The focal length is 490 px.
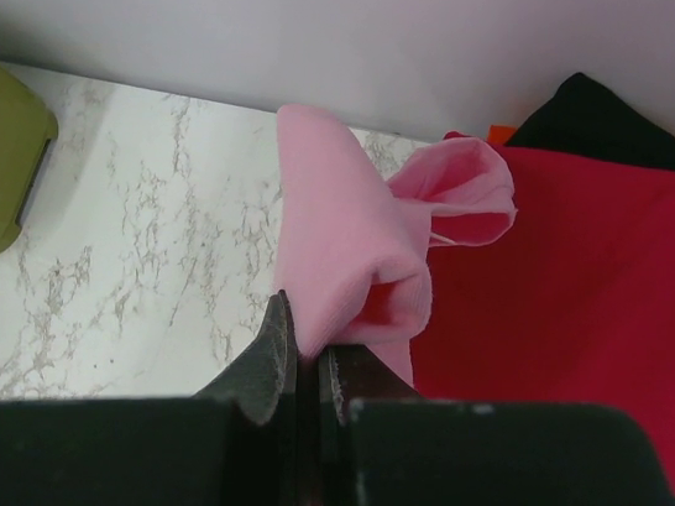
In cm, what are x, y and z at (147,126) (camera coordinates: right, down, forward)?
(-24.6, -16.3, 61.1)

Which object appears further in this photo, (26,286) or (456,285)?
(26,286)

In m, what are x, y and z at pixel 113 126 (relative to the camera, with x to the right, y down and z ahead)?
(-0.299, -0.168, 0.626)

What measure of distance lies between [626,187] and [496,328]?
127mm

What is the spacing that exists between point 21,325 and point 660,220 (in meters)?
0.665

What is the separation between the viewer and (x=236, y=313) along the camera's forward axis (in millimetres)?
512

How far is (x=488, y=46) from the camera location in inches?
13.83

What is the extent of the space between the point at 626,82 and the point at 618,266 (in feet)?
0.436

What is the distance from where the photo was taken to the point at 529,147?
367 millimetres

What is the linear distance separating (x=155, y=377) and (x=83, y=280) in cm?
16.2

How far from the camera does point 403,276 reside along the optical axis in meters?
0.111

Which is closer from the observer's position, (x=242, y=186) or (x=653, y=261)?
(x=653, y=261)

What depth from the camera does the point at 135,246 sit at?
0.567m

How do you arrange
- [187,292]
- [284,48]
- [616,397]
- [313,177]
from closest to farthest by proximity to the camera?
[313,177]
[616,397]
[284,48]
[187,292]

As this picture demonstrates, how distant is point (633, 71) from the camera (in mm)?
329

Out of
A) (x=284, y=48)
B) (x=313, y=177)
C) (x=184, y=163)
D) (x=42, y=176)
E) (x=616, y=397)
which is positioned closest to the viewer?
(x=313, y=177)

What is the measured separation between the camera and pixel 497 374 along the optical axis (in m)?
0.323

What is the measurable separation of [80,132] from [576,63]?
1.966ft

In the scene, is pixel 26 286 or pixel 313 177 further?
pixel 26 286

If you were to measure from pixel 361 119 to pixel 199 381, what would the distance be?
1.081 ft

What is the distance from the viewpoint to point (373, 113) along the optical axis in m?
0.504

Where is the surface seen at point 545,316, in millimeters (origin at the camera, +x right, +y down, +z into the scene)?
(136, 41, 321)

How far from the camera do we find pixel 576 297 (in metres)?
0.318
